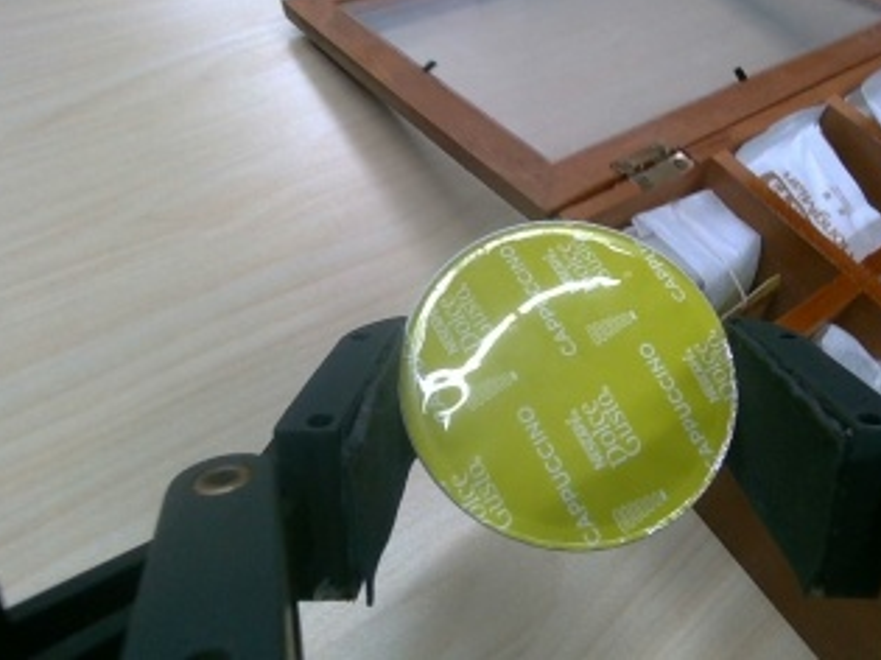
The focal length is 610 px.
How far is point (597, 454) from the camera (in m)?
0.084
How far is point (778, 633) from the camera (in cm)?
17.1
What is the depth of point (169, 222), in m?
0.220
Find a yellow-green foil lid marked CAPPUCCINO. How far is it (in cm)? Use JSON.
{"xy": [569, 373], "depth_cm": 8.7}
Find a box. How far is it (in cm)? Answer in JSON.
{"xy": [689, 68], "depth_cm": 31.1}
